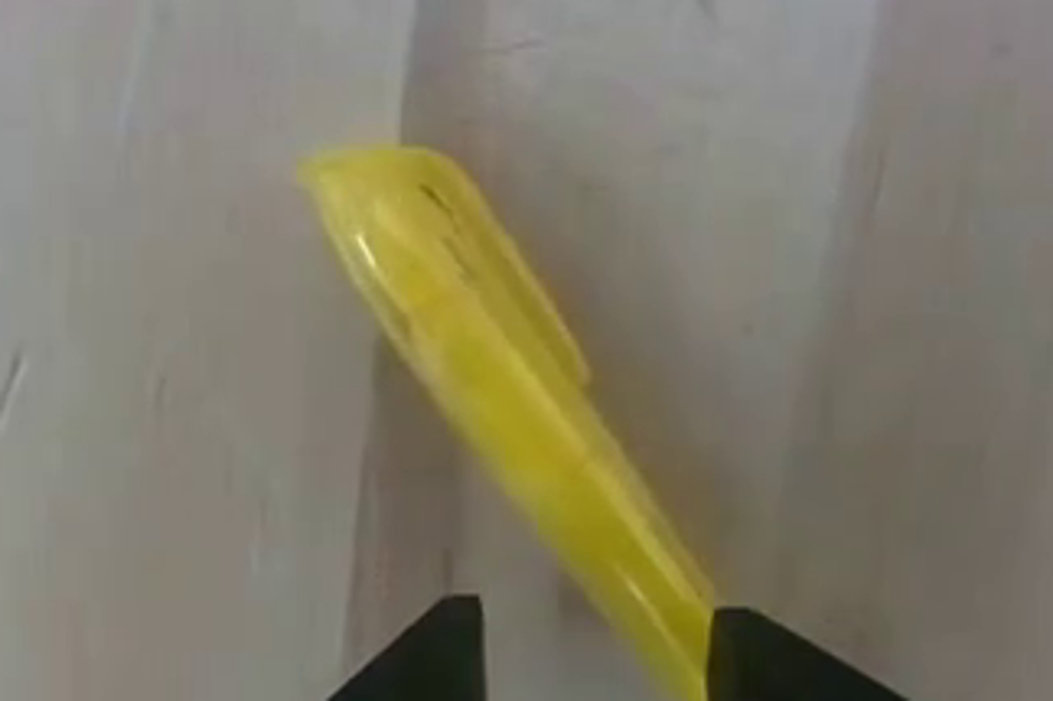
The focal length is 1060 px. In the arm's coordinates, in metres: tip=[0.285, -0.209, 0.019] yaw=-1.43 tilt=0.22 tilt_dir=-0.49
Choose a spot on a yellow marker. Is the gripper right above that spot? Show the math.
Yellow marker: pixel (506, 409)
Going straight down, the gripper lands at: (600, 630)
Offset right in the picture: about -0.011 m
Offset up in the picture: about 0.025 m
Picture right, in the arm's axes = (cos(yaw), sin(yaw)) = (cos(-1.43), sin(-1.43)) = (0.140, -0.990)
Picture up, in the arm's axes = (-sin(yaw), cos(yaw)) = (0.990, 0.140)
Move = offset right * picture right + offset up * picture up = -0.011 * (0.140, -0.990) + 0.025 * (0.990, 0.140) = (0.023, 0.014) m
New position = tip + move = (0.285, -0.209) + (0.023, 0.014) = (0.308, -0.195) m
Length of the move = sqrt(0.023^2 + 0.014^2) = 0.027 m
Lined up (within 0.02 m)? 0.027 >= 0.02, so no
